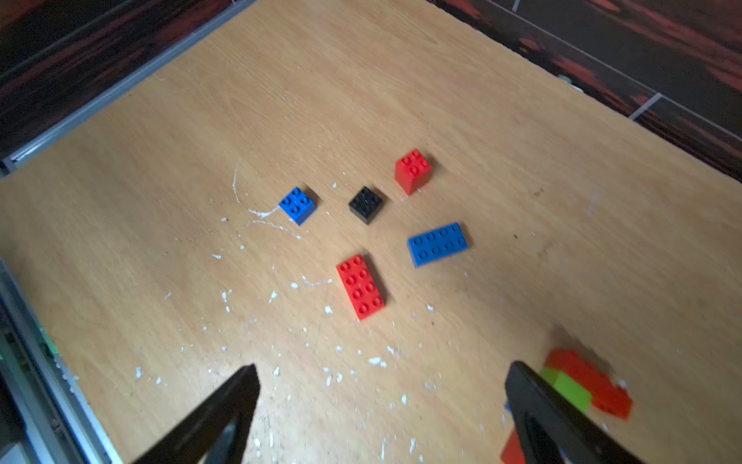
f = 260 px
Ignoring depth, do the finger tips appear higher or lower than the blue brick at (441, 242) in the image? lower
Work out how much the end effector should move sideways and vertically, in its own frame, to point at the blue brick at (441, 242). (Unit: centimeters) right 7.4, down 5.8
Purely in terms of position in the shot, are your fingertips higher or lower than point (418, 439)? higher
